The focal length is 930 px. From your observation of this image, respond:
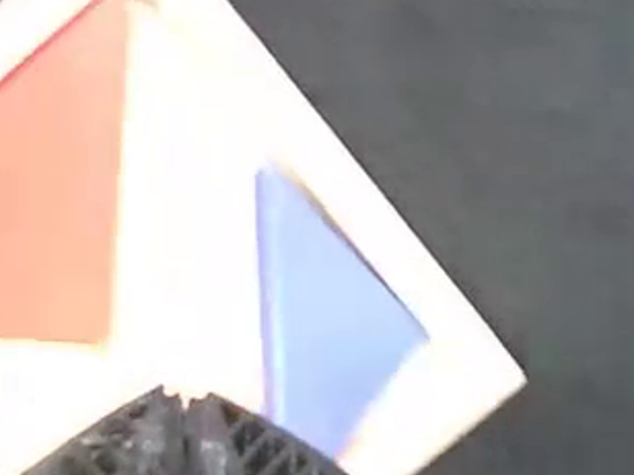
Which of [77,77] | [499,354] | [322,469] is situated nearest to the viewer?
[322,469]

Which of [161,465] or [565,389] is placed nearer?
[161,465]

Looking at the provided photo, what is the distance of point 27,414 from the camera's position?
0.178m

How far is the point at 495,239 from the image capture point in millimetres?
199

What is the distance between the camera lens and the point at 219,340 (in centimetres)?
18.4

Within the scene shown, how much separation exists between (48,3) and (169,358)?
0.071 meters

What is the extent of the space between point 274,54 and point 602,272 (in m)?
0.083

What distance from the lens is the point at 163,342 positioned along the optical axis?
0.182m

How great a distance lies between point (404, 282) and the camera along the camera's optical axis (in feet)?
0.630

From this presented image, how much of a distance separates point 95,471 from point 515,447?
0.120 metres

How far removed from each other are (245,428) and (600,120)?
0.115m

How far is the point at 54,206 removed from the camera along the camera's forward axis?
17.6cm

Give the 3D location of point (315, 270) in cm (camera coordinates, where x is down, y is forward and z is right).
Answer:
(0.7, 18.7, 0.0)

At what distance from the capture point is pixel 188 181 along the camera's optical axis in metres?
0.182

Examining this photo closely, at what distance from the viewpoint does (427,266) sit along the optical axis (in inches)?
7.62

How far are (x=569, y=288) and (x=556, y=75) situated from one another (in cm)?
4.5

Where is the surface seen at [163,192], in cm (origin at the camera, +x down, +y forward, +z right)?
(-0.9, 18.1, -3.0)

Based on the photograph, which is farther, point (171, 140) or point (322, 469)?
point (171, 140)

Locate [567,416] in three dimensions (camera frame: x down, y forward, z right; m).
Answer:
(0.039, 0.205, 0.054)

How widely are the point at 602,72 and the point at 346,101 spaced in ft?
0.177

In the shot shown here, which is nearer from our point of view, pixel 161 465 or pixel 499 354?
pixel 161 465

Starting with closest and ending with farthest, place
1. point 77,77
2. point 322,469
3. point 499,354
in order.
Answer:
point 322,469 → point 77,77 → point 499,354

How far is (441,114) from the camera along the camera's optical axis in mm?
195
